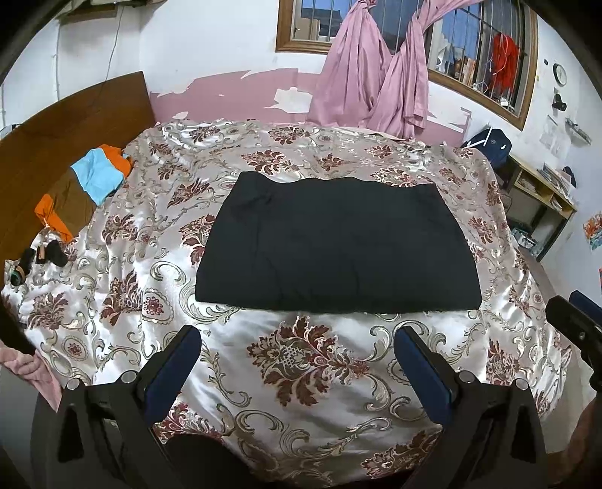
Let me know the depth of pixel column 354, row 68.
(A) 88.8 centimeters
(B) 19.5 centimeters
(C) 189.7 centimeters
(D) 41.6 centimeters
A
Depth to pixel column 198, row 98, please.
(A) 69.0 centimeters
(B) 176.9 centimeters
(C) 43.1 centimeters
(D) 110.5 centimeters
D
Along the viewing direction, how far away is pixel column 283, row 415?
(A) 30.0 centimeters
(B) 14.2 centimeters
A
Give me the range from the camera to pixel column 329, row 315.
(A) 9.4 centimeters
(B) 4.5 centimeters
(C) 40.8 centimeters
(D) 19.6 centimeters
C
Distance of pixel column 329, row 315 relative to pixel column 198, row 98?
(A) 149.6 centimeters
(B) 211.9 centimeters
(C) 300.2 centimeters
A
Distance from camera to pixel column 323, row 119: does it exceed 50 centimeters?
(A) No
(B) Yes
B
